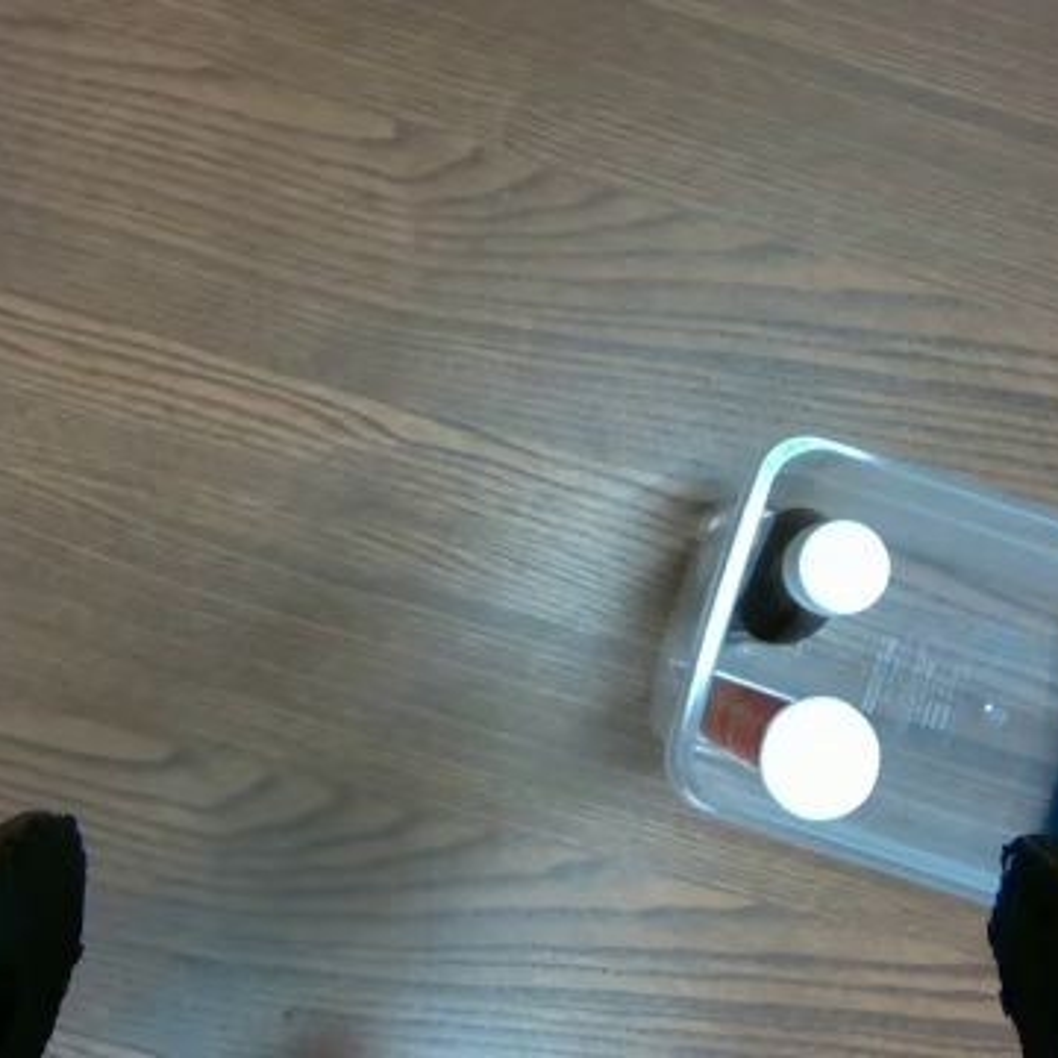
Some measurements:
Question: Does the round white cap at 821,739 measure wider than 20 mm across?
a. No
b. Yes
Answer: b

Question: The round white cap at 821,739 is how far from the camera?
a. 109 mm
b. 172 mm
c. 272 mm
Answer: c

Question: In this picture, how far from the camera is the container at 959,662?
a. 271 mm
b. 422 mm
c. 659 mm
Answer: b

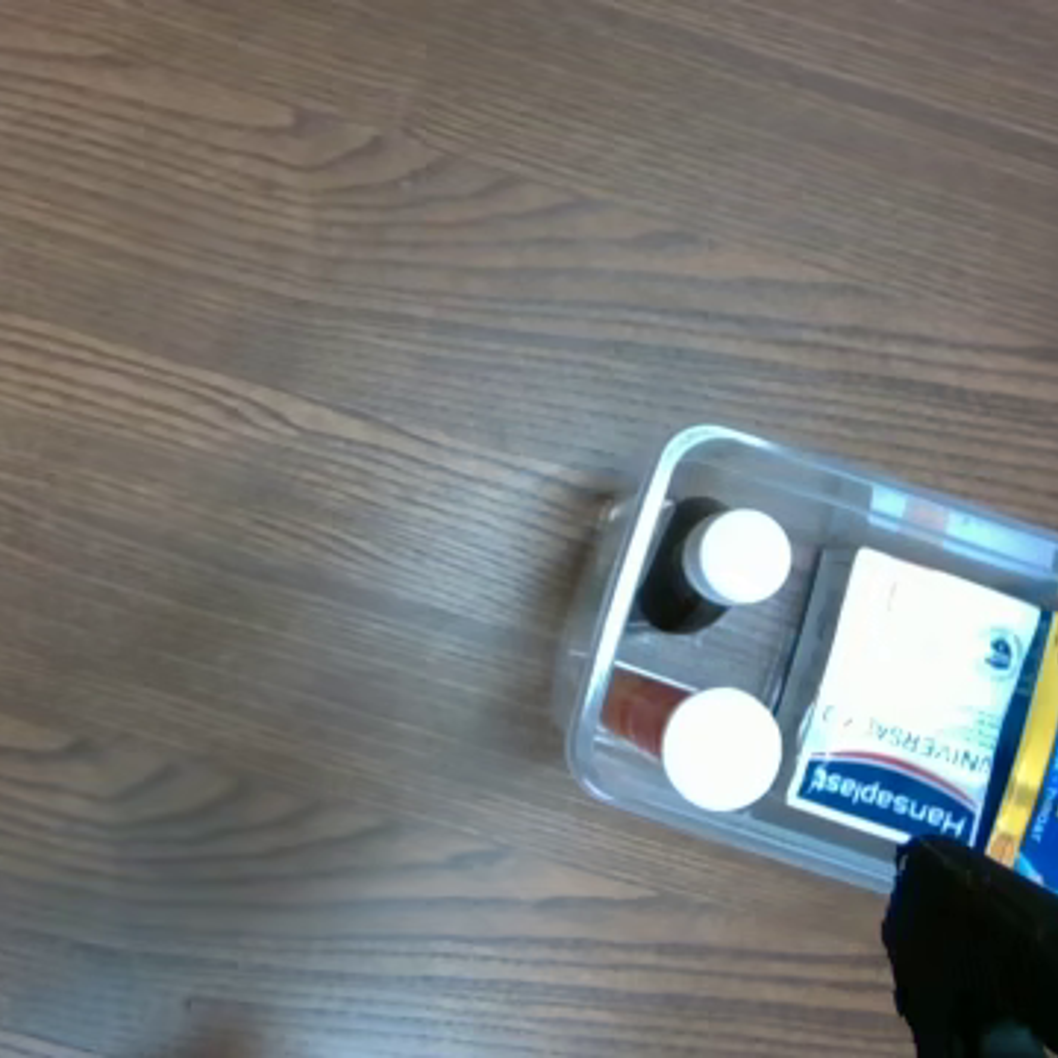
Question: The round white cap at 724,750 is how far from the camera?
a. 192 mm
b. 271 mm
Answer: b

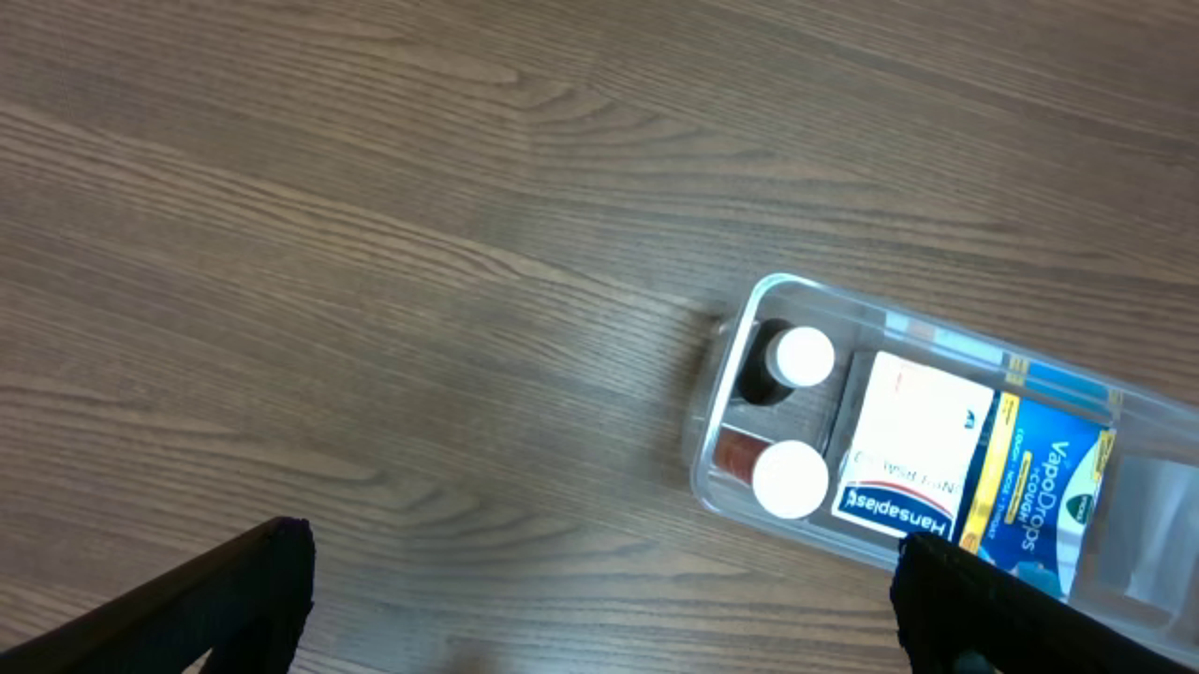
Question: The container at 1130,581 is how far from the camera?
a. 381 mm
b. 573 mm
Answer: a

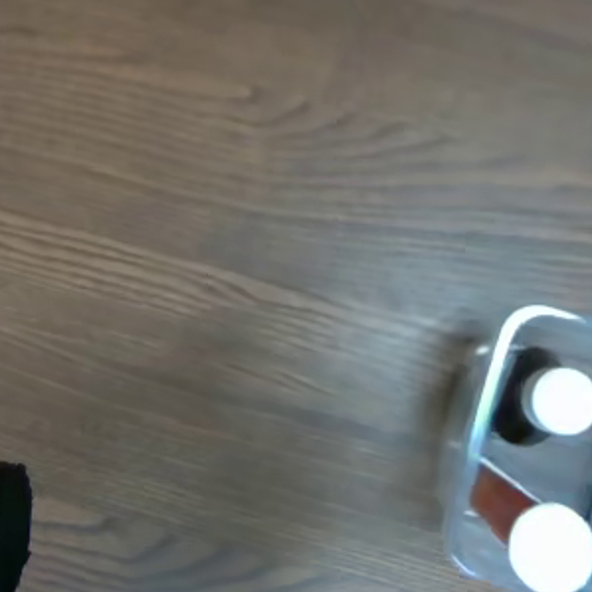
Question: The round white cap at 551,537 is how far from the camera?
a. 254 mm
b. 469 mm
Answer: a

